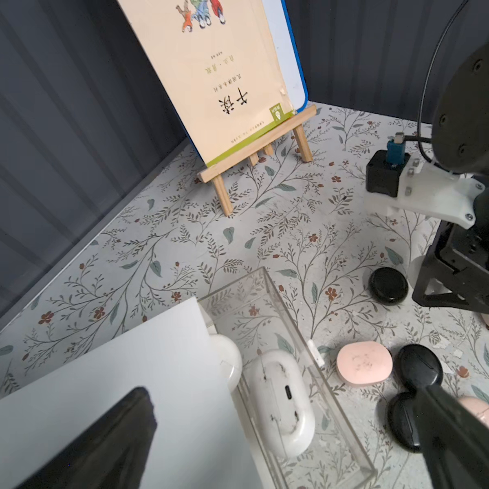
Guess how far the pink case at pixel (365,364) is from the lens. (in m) 0.288 metres
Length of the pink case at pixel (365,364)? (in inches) 2.3 inches
